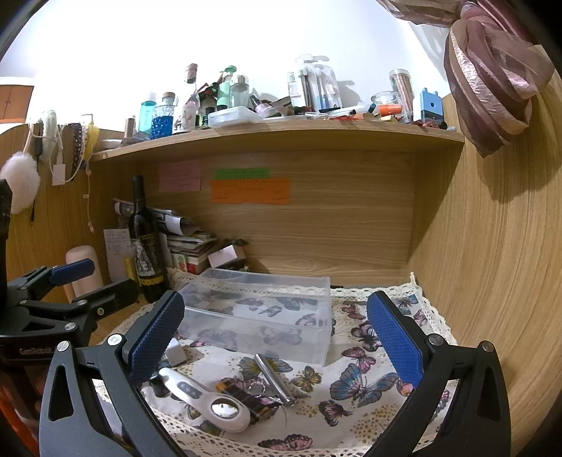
dist the surface at [349, 221] to the surface at [152, 159]?
Answer: 52.7 cm
Checking: how far is the surface at [236, 324] from my camera right now?
Answer: 28.6 cm
How far off is the surface at [349, 221] from whoever took this picture?
Answer: 50.0 cm
How far is the surface at [308, 127] from where the picture was taken?
Answer: 27.1 cm
What depth does the camera see the surface at [403, 218] at?
Answer: 46.9 cm
How far into the scene is the surface at [251, 370], counting from the camera?
Answer: 26.5 cm
What's the distance to the surface at [152, 159] from the camera position?
Answer: 47.9 cm
